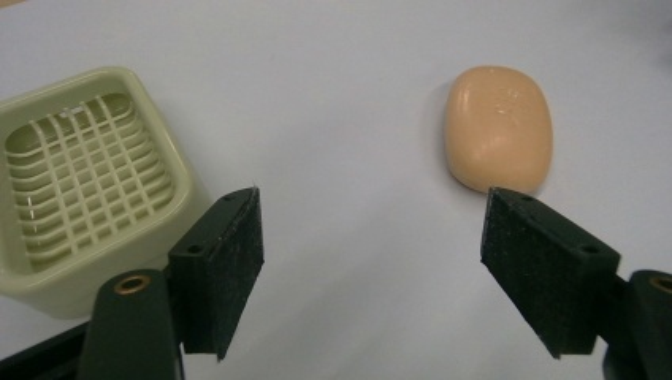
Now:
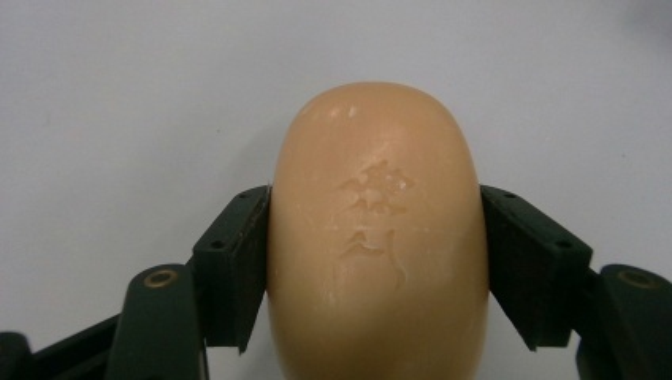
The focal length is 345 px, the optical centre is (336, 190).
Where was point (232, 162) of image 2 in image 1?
[389, 97]
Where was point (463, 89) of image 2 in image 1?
[543, 85]
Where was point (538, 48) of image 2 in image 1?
[596, 72]
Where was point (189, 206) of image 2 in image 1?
[360, 114]
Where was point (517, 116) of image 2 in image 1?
[580, 104]
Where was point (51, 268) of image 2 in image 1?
[271, 130]
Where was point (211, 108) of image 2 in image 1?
[377, 69]
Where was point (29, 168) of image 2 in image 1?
[260, 81]
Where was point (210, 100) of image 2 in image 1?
[376, 65]
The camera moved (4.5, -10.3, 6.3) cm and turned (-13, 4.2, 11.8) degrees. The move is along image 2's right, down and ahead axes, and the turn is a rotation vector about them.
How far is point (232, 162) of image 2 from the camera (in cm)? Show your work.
In image 1: (389, 97)
Lens distortion: small
With the camera's turn undone = (389, 97) rotated by (13, -4.2, -11.8) degrees = (337, 0)
Parallax in y = 0 - 162 = -162 px
Pixels from centre = 0 - 190 = -190 px
Depth = (focal length · move down - pixels from centre · move ahead) / parallax = (345 · (-10.3) - (-190) · 6.3) / (-162) = (-3553.5 - (-1197)) / (-162) = -2356.5 / (-162) = 14.5 cm
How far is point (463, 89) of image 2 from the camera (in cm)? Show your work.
In image 1: (543, 85)
Lens distortion: small
With the camera's turn undone = (543, 85) rotated by (13, -4.2, -11.8) degrees = (496, -44)
Parallax in y = -44 - 89 = -133 px
Pixels from centre = -44 - 190 = -234 px
Depth = (focal length · move down - pixels from centre · move ahead) / parallax = (345 · (-10.3) - (-234) · 6.3) / (-133) = (-3553.5 - (-1474.2)) / (-133) = -2079.3 / (-133) = 15.6 cm
